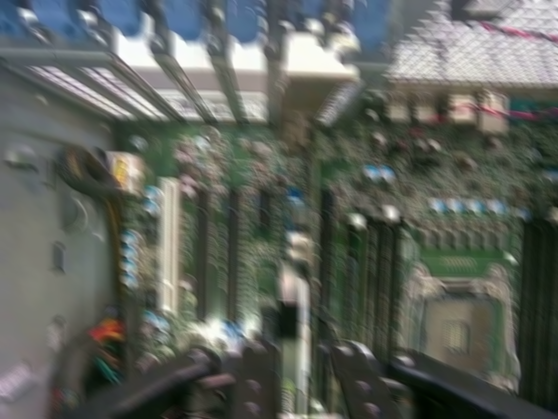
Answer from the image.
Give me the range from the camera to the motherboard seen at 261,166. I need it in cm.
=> 23.2
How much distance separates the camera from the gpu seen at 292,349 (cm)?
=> 12.8
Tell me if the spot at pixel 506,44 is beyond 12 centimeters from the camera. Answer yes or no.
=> yes
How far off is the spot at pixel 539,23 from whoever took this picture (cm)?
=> 12.1
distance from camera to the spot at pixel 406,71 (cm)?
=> 18.3
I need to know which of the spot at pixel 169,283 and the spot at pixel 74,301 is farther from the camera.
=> spot at pixel 169,283
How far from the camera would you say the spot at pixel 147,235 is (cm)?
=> 22.7
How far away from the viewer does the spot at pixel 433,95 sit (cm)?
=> 21.5
